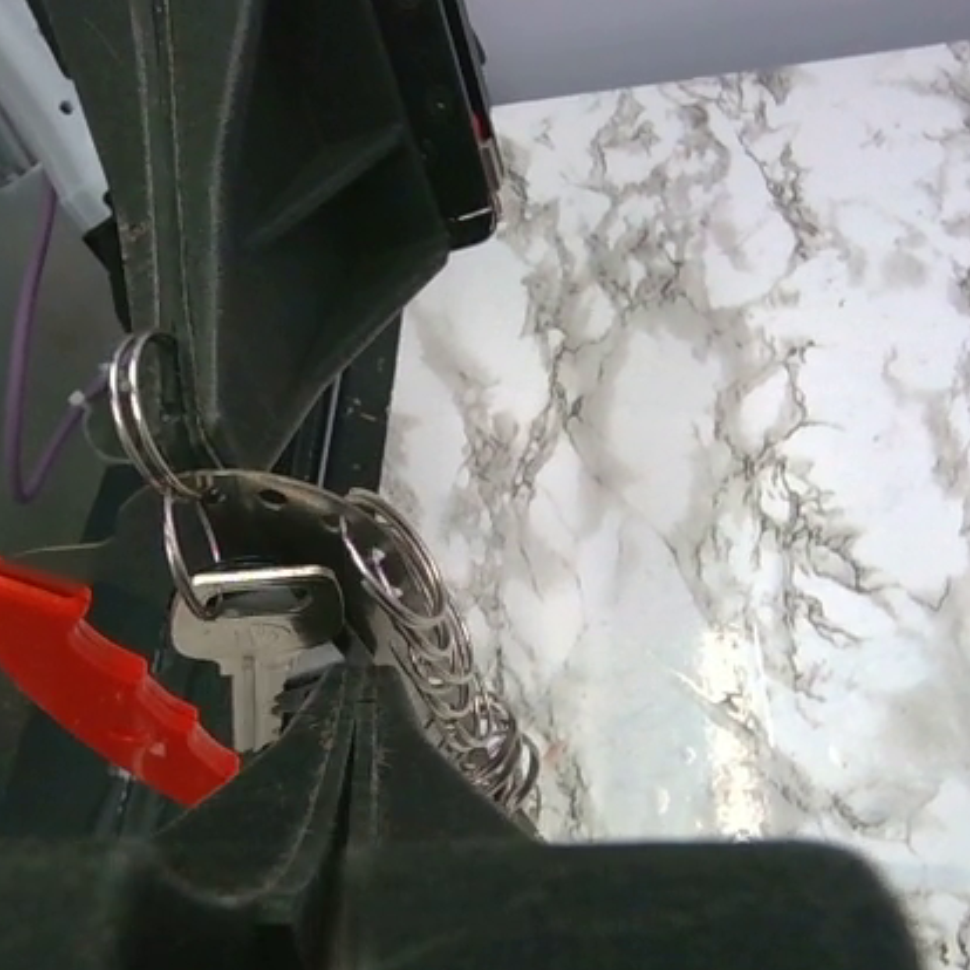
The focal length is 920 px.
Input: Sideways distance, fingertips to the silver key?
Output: 0.01 m to the left
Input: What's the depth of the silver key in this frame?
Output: 0.13 m
